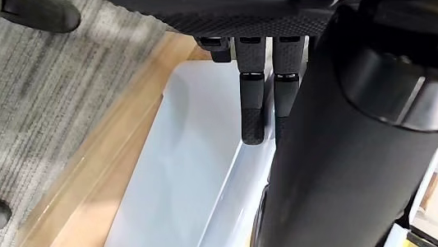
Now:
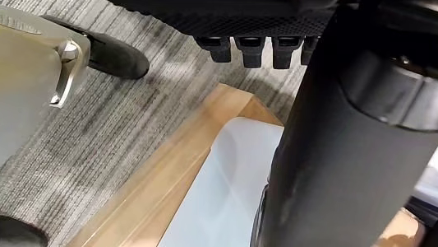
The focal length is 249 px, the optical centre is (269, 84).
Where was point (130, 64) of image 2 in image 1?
[57, 15]
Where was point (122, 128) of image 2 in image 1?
[64, 88]
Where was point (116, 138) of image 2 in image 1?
[60, 99]
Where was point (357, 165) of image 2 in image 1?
on the gripper
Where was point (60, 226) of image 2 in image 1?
[21, 193]
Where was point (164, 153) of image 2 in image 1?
[118, 108]
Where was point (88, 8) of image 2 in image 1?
out of view
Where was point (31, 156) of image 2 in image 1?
out of view
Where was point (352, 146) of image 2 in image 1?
on the gripper
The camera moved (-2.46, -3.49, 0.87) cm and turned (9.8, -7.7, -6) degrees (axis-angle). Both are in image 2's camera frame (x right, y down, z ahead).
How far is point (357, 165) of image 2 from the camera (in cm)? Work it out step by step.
Match in image 1: it moves with the camera, so can't triangulate
Depth by eye ≈ 6.8 cm
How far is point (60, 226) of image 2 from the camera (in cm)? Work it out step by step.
Match in image 1: (21, 193)
Lens distortion: small
With the camera's turn undone = (21, 193) rotated by (-9.8, 7.7, 6) degrees = (53, 206)
Disparity in y = 206 − 226 = -20 px
Pixels from centre = 206 − 84 = 122 px
Depth = (focal length × move down − pixels from centre × move ahead) ÷ disparity = (249 × (-3.49) − 122 × 0.87) ÷ (-20) = (-869.01 − 106.14) ÷ (-20) = -975.15 ÷ (-20) = 48.8 cm
